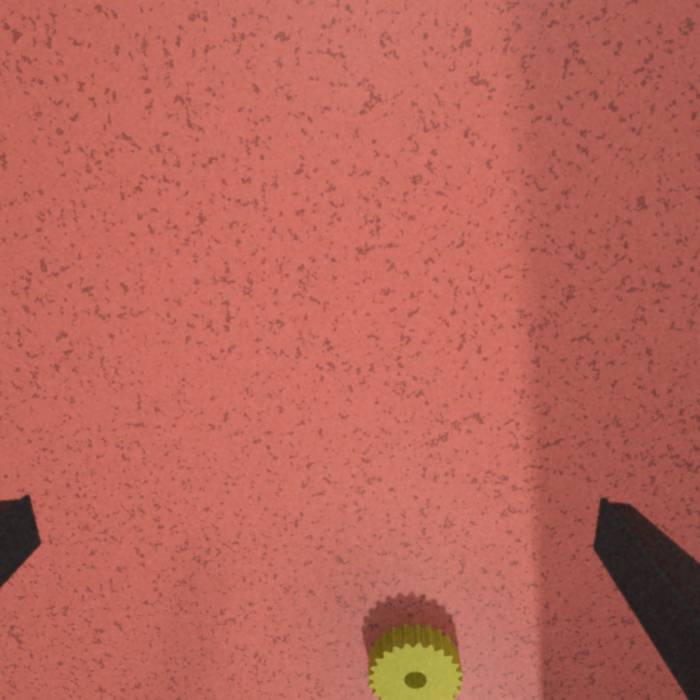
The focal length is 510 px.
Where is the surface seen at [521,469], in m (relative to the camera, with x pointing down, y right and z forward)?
(0.048, 0.068, 0.203)

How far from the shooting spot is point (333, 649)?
23.4cm

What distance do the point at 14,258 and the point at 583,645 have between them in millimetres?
284

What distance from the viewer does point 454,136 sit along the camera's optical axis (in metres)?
0.17

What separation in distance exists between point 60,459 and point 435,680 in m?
0.19

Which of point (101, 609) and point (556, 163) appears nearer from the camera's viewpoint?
point (556, 163)

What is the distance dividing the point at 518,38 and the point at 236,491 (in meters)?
0.19

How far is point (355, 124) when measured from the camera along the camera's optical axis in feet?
0.55

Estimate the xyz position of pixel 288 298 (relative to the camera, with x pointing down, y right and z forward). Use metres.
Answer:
(-0.019, -0.023, 0.186)

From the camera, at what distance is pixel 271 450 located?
0.20m

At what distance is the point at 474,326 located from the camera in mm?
186

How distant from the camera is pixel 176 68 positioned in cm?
16.5

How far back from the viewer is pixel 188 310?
0.620 feet

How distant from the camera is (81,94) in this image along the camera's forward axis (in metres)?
0.17

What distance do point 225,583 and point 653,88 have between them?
24.8cm

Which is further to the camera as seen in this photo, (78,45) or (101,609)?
(101,609)

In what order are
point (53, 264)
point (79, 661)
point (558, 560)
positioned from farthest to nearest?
point (79, 661) > point (558, 560) > point (53, 264)
